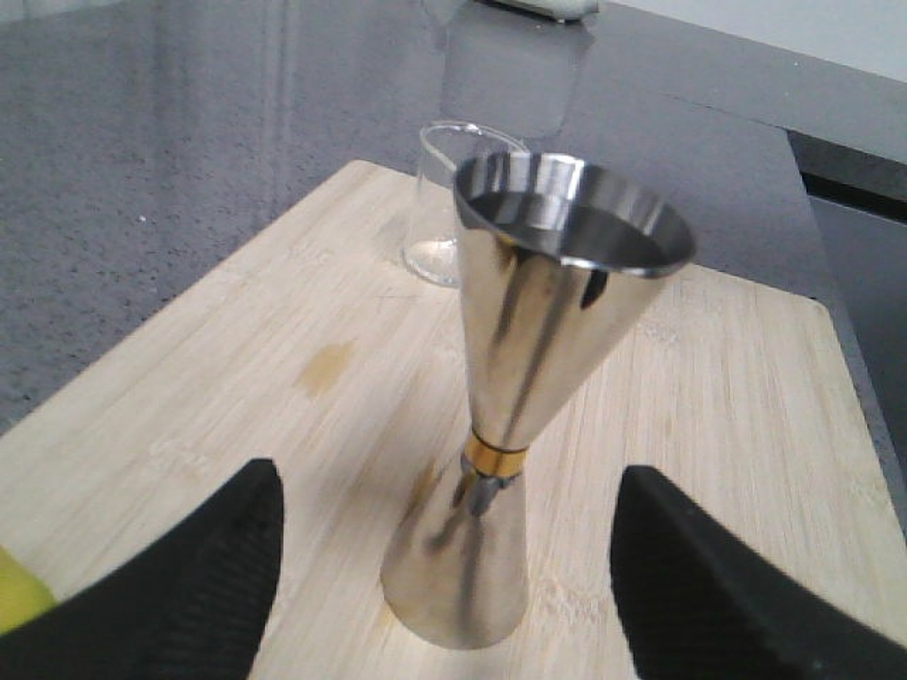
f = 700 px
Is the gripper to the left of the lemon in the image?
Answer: No.
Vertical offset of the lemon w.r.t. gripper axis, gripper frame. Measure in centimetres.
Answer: 3.0 cm down.
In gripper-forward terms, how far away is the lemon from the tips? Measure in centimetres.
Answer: 1.4 cm.
